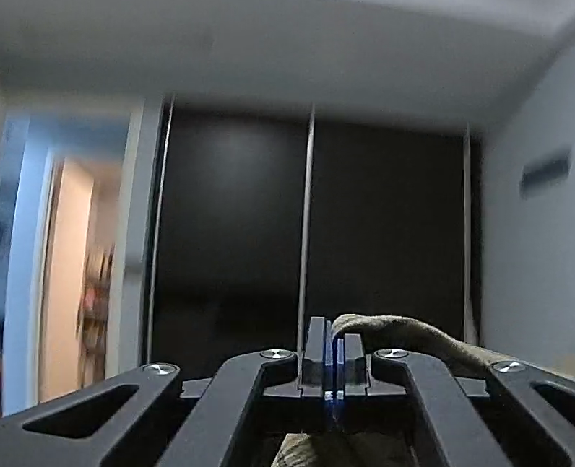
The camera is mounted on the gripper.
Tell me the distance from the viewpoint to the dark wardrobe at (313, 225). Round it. Roughly 2.7 metres from the viewpoint.
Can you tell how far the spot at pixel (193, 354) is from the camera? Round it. Roughly 2.5 metres.
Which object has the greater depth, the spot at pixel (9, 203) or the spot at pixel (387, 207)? Probably the spot at pixel (9, 203).
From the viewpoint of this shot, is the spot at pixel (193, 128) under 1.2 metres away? no
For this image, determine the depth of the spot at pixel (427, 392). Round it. Somewhere near 0.1 metres.
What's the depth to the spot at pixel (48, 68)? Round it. I'd estimate 2.6 metres.
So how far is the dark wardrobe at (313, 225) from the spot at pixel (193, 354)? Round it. My estimate is 0.9 metres.
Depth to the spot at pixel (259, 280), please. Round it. About 2.6 metres.
